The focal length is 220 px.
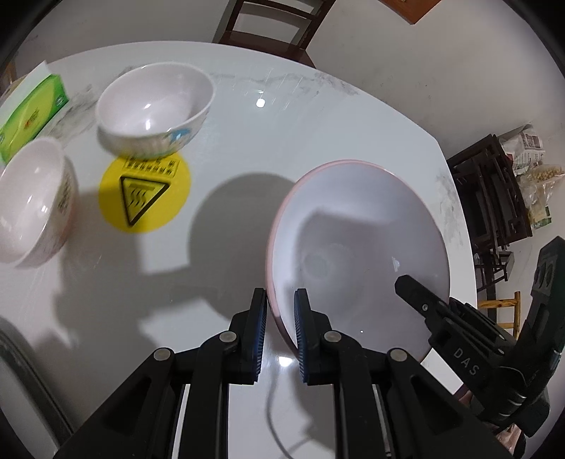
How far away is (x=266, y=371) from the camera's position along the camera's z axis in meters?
0.163

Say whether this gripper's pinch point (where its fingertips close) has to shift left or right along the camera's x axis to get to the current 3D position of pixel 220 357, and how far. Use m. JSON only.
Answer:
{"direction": "left", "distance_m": 0.020}

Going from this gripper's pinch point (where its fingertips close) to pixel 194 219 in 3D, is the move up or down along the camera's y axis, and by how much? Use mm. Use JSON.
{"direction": "up", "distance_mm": 52}

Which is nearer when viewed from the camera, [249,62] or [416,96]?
[249,62]

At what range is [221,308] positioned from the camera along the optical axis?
0.166 m

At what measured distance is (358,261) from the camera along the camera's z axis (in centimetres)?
19.3

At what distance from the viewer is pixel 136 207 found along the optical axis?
0.158 metres

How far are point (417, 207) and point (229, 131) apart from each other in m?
0.202

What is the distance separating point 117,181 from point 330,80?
40.3 cm

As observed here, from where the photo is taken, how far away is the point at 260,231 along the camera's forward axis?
197mm

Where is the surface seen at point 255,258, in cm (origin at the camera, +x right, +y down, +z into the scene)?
(-2.3, 1.7, 18.9)

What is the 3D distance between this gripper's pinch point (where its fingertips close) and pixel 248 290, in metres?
0.056

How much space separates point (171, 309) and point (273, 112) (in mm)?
254

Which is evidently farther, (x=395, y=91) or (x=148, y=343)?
(x=395, y=91)

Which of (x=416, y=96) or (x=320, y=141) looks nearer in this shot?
(x=320, y=141)

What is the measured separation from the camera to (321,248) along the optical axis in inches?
7.58

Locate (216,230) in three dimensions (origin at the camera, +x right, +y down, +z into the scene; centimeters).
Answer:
(-5.6, -0.8, 18.2)

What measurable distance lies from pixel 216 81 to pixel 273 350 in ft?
1.076

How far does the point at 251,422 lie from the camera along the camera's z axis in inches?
5.66

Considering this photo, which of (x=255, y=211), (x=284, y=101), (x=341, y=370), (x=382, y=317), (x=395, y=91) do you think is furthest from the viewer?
(x=395, y=91)

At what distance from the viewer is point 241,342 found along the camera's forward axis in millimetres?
75

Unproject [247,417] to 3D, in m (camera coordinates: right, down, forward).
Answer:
(-0.030, 0.160, 0.144)

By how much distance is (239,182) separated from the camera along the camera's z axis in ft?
0.663

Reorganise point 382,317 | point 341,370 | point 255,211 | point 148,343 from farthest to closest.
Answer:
point 255,211 > point 382,317 > point 148,343 > point 341,370

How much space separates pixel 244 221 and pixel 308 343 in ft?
0.454

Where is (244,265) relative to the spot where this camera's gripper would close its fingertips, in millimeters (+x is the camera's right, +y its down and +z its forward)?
(-32, -12, 53)

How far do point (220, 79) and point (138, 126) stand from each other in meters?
0.136
